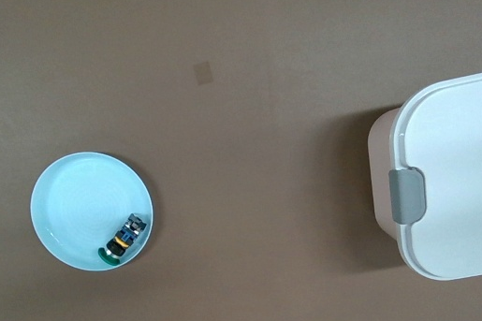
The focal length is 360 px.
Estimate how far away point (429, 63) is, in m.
0.535
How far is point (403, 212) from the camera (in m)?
0.421
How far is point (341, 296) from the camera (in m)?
0.607
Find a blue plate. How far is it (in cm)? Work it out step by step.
Location: (84, 196)
Edges: (31, 211), (152, 211)
Size in the image = 152 - 31 = 121 px
Real size ≈ 18.4 cm
Depth = focal length * real size / size in the image = 360 * 18.4 / 121 = 54.7 cm
